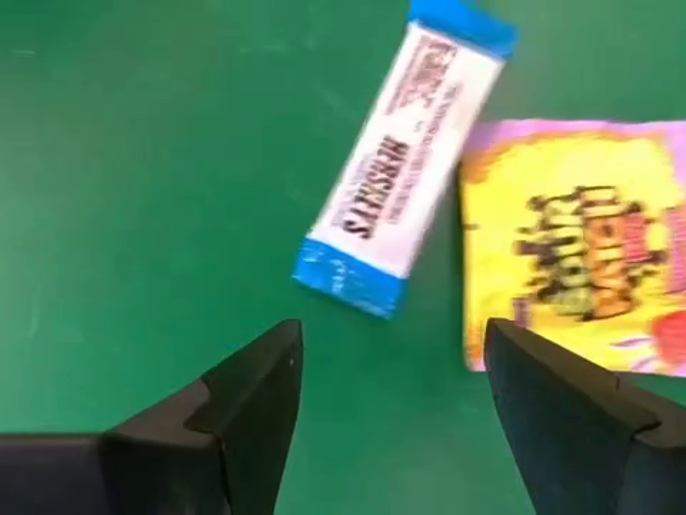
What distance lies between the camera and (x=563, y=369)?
0.076 meters

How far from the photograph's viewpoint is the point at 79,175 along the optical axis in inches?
5.92

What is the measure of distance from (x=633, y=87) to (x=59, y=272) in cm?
19.2

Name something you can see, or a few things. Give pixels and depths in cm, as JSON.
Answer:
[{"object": "white-blue candy", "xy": [405, 150], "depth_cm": 13.8}, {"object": "yellow candy packet", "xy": [598, 249], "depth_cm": 13.4}]

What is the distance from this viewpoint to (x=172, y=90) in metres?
0.150

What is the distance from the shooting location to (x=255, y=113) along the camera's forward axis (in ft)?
0.488

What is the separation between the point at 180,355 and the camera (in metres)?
0.147

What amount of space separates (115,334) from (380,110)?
0.108 m

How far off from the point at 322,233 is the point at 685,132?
117mm

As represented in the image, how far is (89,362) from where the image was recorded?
0.484ft

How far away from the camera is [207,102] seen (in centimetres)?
15.0

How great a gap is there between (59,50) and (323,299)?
0.386ft

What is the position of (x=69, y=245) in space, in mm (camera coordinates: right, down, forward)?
(-87, -4, 149)

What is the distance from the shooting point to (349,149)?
0.483ft

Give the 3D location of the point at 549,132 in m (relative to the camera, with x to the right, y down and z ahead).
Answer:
(0.064, -0.039, 0.141)
